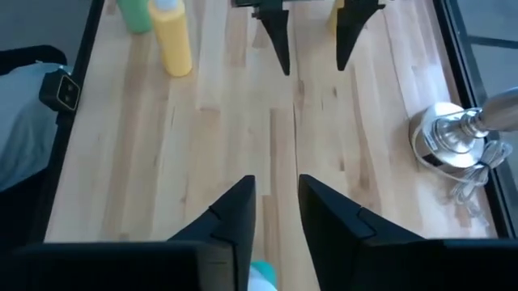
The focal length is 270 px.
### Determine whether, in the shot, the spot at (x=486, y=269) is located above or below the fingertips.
below

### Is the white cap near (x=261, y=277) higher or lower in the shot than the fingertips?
lower

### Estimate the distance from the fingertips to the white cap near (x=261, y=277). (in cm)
19.9 cm

